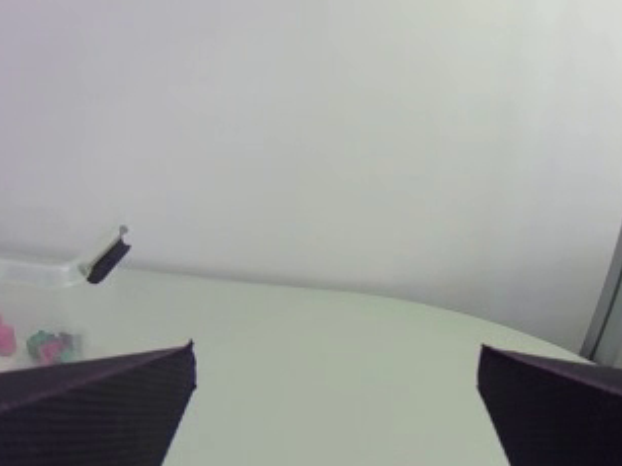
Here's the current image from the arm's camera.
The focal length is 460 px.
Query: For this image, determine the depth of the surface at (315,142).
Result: 77 centimetres
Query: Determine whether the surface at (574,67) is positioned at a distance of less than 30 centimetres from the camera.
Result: no
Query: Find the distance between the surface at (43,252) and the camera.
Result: 50 centimetres
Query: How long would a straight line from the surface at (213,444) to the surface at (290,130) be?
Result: 52 centimetres
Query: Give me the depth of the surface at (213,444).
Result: 41 centimetres
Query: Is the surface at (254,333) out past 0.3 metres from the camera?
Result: yes
